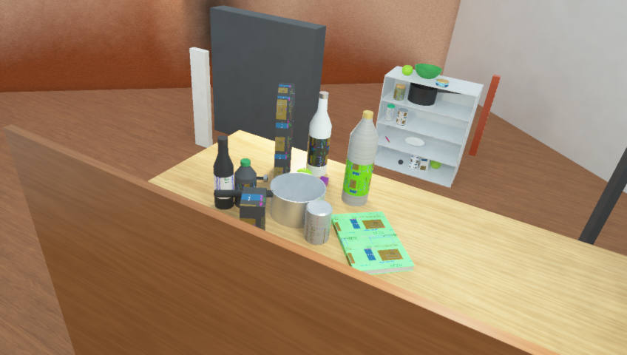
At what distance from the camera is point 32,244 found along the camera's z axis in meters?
2.19

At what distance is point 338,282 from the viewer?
2.169ft

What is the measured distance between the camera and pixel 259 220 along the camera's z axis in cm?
108.1

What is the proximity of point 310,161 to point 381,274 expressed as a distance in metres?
0.53

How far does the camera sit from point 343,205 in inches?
54.06

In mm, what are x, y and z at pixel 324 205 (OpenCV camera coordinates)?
(30, 79, 1170)

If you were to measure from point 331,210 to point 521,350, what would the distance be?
0.66 metres

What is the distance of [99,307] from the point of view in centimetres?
112.2

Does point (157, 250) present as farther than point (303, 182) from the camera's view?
No

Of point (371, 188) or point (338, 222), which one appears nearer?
point (338, 222)

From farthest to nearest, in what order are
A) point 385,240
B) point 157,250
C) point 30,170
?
1. point 385,240
2. point 30,170
3. point 157,250

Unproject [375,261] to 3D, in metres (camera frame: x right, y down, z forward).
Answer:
(0.167, 0.225, 1.130)

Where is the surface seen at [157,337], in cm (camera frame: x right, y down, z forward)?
(-38.2, 39.3, 103.6)

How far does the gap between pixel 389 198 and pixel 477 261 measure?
0.36m

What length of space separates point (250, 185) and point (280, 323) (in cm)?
56.9

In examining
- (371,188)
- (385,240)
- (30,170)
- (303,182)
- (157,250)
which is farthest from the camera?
(371,188)

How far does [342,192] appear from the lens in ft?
4.56

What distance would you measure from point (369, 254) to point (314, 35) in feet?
6.46

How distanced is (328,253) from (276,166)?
1.111ft

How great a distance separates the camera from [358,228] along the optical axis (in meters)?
1.25

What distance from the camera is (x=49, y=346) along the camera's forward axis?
1.71m

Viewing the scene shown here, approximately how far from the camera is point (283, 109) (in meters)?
1.24

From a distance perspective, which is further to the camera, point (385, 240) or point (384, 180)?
point (384, 180)
